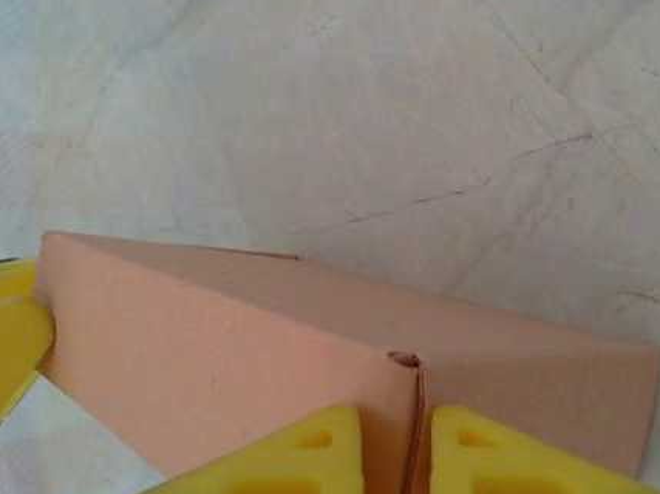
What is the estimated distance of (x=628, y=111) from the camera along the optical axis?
0.513 ft

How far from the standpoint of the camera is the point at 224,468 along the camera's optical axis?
0.247 ft

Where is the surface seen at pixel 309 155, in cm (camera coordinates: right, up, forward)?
(-0.8, 3.8, 25.3)

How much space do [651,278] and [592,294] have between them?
1.7cm

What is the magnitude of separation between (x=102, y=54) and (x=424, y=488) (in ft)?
1.251

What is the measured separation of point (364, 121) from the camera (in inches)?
9.02

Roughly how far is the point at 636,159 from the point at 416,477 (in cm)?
11.2

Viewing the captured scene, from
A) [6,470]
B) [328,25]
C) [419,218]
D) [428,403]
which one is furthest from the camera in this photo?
[6,470]

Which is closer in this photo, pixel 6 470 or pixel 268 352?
pixel 268 352

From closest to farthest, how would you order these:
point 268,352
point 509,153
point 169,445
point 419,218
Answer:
point 268,352 < point 169,445 < point 509,153 < point 419,218

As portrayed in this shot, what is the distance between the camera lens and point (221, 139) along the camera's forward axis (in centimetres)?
30.0

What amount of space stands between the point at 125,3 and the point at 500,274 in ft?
0.978

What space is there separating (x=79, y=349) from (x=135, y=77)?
236mm

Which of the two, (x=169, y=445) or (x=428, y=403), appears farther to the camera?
(x=169, y=445)

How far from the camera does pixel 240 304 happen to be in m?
0.119

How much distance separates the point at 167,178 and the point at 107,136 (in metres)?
0.082

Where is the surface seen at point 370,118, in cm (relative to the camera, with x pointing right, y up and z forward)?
(1.5, 4.9, 22.7)

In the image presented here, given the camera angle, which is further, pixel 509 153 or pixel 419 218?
pixel 419 218

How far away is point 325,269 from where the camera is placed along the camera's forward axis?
0.235 metres

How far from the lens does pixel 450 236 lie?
0.663 ft

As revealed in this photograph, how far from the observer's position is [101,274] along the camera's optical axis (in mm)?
161

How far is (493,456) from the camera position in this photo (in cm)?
7.4

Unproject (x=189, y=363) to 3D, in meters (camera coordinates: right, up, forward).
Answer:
(-0.029, -0.024, 0.131)
